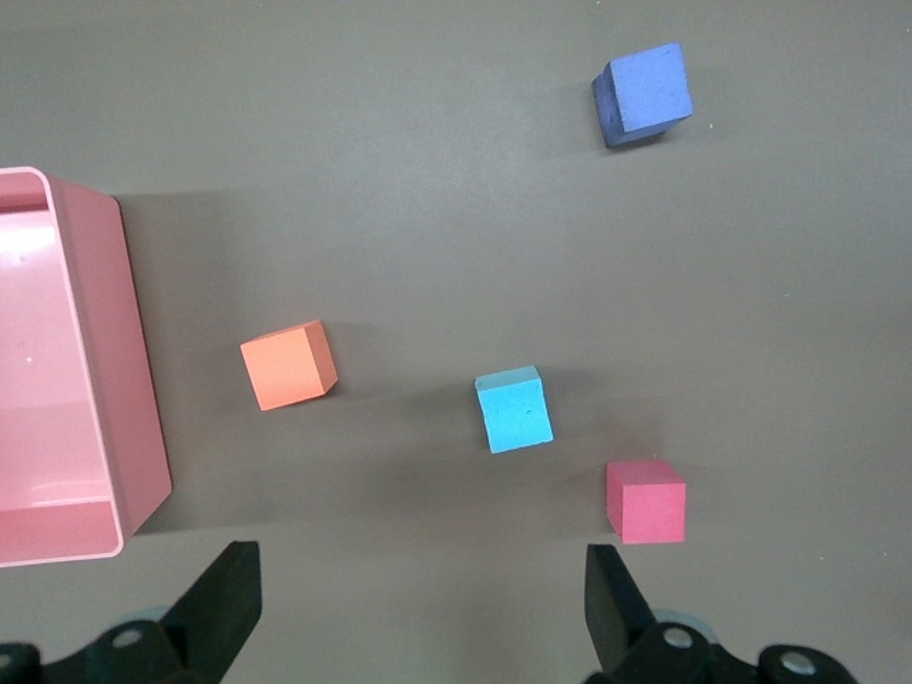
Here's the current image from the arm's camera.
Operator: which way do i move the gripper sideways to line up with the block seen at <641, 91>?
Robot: Right.
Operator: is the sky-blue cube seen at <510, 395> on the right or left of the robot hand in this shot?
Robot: Right.
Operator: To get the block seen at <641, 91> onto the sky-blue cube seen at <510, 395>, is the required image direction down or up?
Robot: Down.
